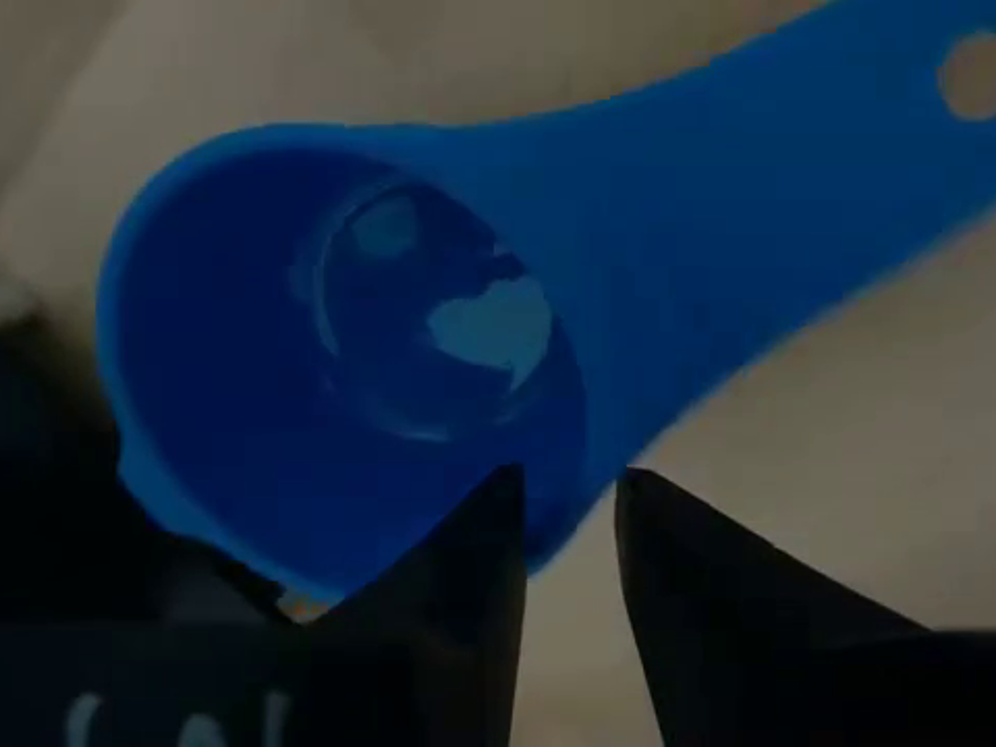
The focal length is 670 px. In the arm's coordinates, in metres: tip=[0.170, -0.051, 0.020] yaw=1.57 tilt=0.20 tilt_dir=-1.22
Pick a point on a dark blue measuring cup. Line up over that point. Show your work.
Dark blue measuring cup: pixel (420, 303)
Going straight down, the gripper lands at: (577, 497)
Gap right in the image ~ -0.037 m
Gap up in the image ~ 0.020 m
Image right, in the arm's axes = (cos(yaw), sin(yaw)) = (cos(1.57), sin(1.57)) = (0.001, 1.000)
Image up, in the arm's axes = (-sin(yaw), cos(yaw)) = (-1.000, 0.001)
Move = gap right * image right + gap up * image up = -0.037 * (0.001, 1.000) + 0.020 * (-1.000, 0.001) = (-0.020, -0.037) m
New position = tip + move = (0.170, -0.051) + (-0.020, -0.037) = (0.150, -0.088) m
Length of the move = sqrt((-0.020)**2 + (-0.037)**2) = 0.042 m
Lined up before moving (within 0.02 m)? 0.042 >= 0.02, so no
